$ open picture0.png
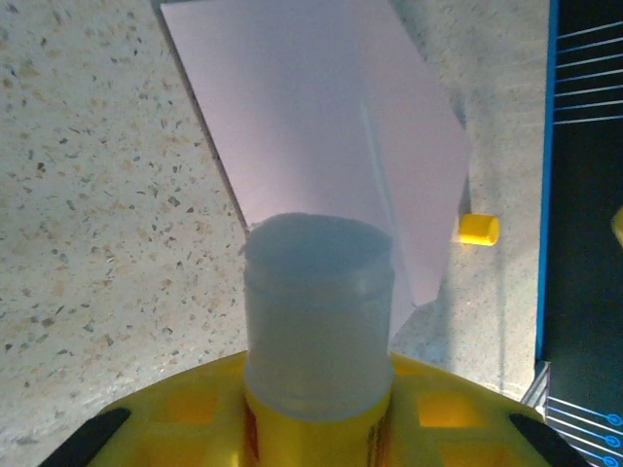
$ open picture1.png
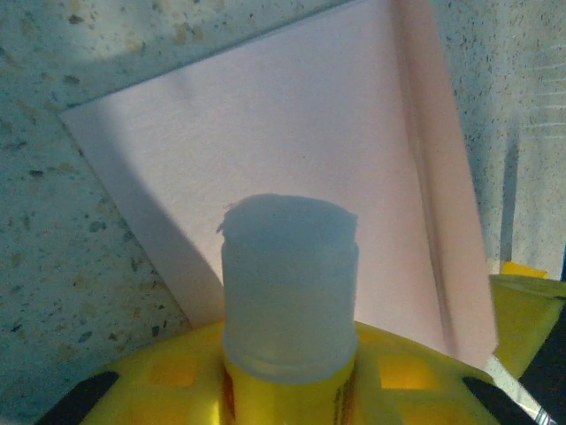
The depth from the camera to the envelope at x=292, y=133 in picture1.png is 98 millimeters.
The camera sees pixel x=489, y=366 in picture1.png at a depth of 272 millimeters.
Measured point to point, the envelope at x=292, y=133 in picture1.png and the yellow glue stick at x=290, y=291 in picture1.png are 55 millimeters apart.
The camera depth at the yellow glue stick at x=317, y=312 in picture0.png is 49 millimeters.
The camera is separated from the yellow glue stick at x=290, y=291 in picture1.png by 55 millimeters.
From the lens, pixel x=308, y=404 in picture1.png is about 61 millimeters away.
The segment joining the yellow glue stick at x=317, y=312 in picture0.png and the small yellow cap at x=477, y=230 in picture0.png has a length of 306 millimeters.
